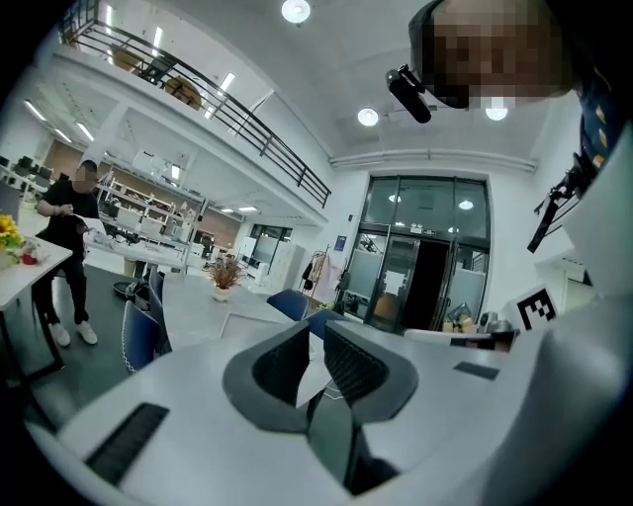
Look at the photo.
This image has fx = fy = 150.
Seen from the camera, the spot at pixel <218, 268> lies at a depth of 76.3 cm.
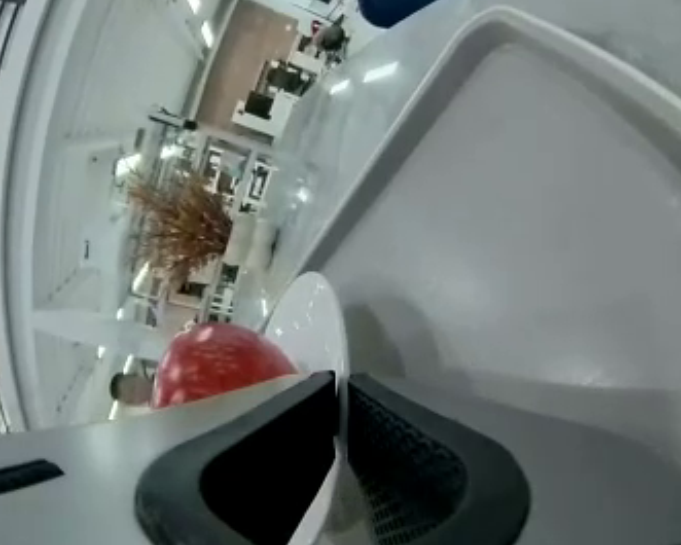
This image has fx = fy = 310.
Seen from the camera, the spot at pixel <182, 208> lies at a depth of 45.3 cm.
